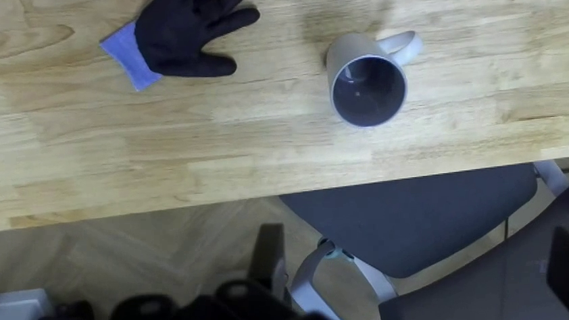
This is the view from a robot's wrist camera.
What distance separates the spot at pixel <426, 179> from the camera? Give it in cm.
100.9 centimeters

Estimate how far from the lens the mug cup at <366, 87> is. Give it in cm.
63.6 centimeters

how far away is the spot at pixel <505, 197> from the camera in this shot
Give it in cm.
102.8 centimeters

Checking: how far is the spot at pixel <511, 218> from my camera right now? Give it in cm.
151.4 centimeters

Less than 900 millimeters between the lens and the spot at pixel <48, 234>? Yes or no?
No

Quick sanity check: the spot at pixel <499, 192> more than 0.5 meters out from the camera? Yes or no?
Yes

